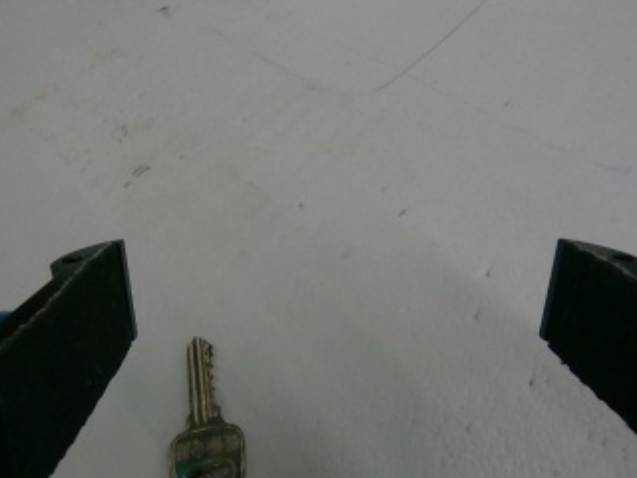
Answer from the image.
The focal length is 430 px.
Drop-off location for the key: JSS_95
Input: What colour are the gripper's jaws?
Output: The gripper's jaws are black.
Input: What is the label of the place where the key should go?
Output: The key should go to JSS_95.
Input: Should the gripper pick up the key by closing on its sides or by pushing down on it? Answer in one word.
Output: Closing
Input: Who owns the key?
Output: Can't tell from the photo.
Input: quick q: the spot at (556, 309) under 180 mm from the cam?
Output: Yes.
Input: Do you think the key located at (204, 419) or the spot at (500, 74) is closer to the camera?
Output: The key located at (204, 419).
